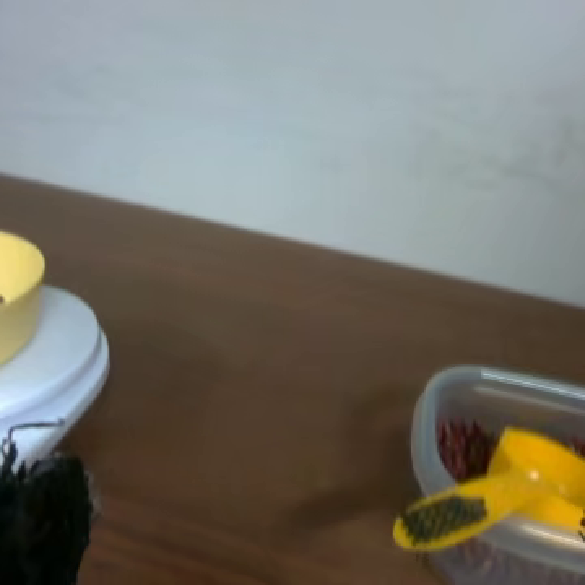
- Is the yellow scoop at [540, 480] positioned less than 40 centimeters from the arm's fingertips? Return a boolean.
= true
